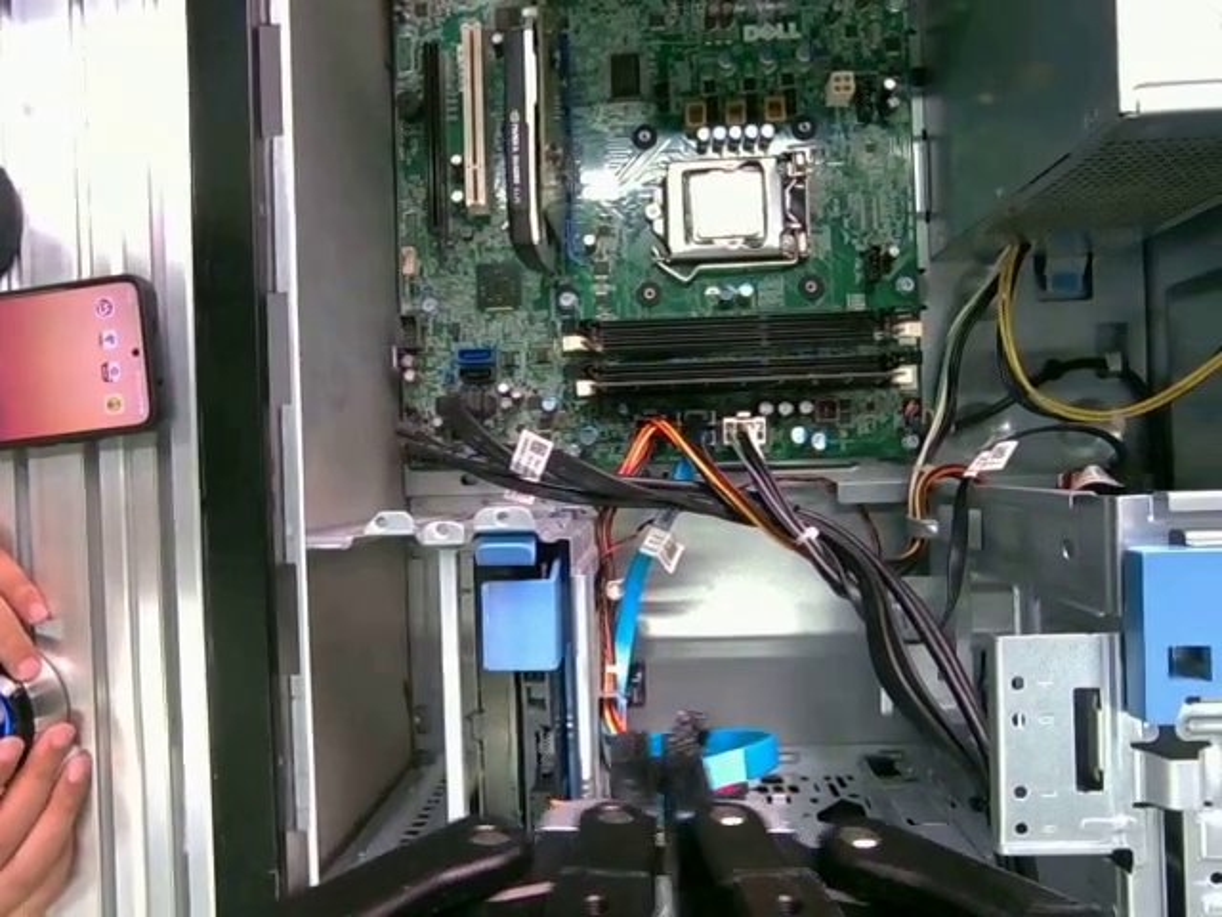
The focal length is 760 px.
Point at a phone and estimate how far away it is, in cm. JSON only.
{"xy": [73, 363], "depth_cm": 37.8}
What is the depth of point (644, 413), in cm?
33.5
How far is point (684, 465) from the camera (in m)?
0.316
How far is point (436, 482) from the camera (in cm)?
37.1
